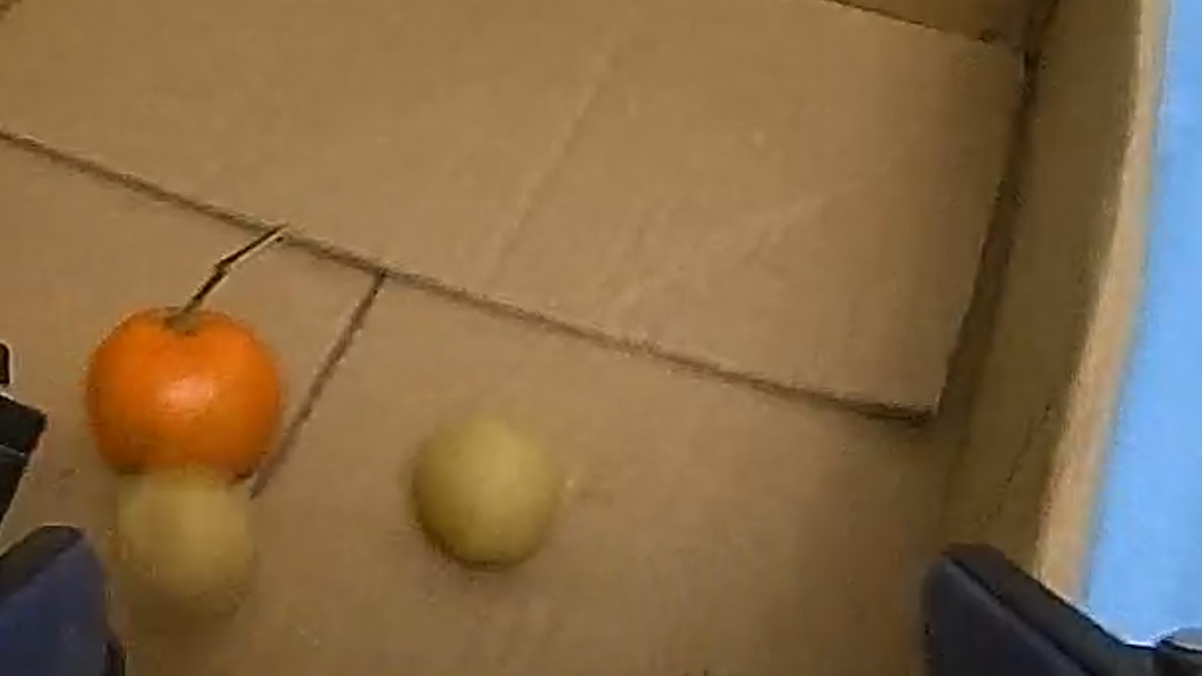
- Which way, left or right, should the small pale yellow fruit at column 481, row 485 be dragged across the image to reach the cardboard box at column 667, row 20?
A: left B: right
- B: right
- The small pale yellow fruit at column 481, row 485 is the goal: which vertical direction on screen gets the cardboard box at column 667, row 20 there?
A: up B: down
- B: down
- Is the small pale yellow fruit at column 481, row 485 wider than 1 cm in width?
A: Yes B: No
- A: Yes
